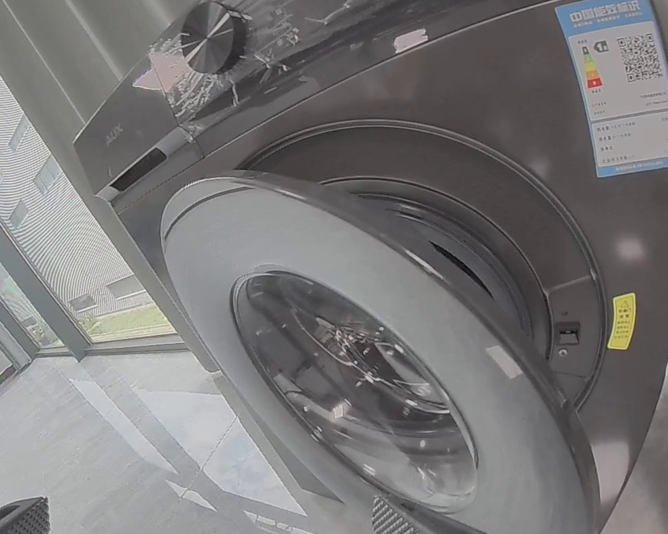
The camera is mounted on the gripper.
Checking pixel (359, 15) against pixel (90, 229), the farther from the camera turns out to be pixel (90, 229).
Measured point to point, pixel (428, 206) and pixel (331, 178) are 8.4 centimeters apart.
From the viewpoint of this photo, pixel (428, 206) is 30.0 centimeters away.
